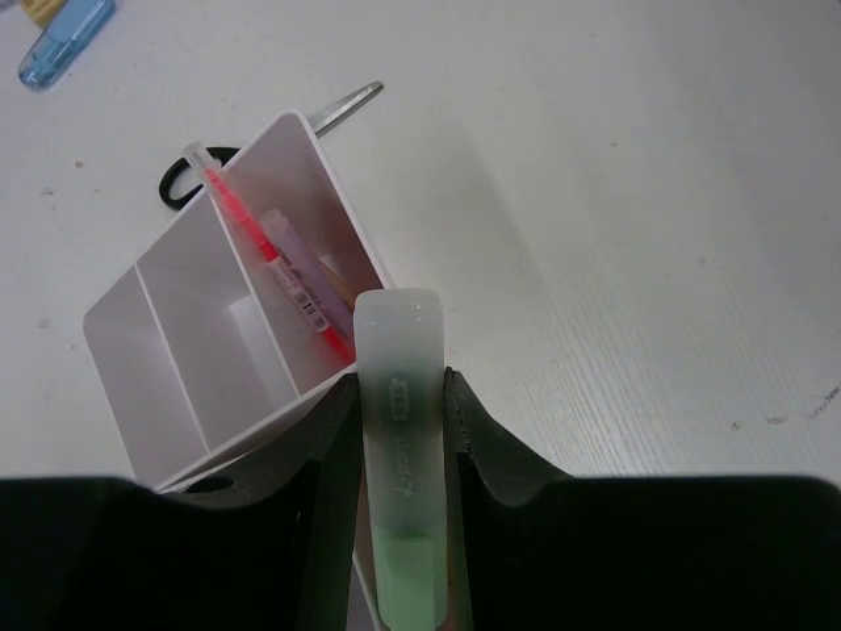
Q1. Camera's view: is rightward or leftward the way to push the green marker seen at 398,322 so it ends up touching the blue marker seen at 80,19?
A1. Leftward.

Q2. If the blue marker seen at 80,19 slid straight toward the gripper, which way would it move across this image, right or left?
A2. Right.

Q3. Suppose a haze effect is added that grows stronger toward the top of the picture; which of the blue marker seen at 80,19 or the green marker seen at 398,322 looks hazier?
A3. The blue marker.

Q4. Moving straight from the camera at a steady speed, which of the blue marker seen at 80,19 or the green marker seen at 398,322 would be reached later?
A4. The blue marker.

Q5. If the true camera distance of the green marker seen at 398,322 were mistakenly recorded as the distance of the blue marker seen at 80,19, would the recorded value for the blue marker seen at 80,19 be too low or too high?
A5. Too low.

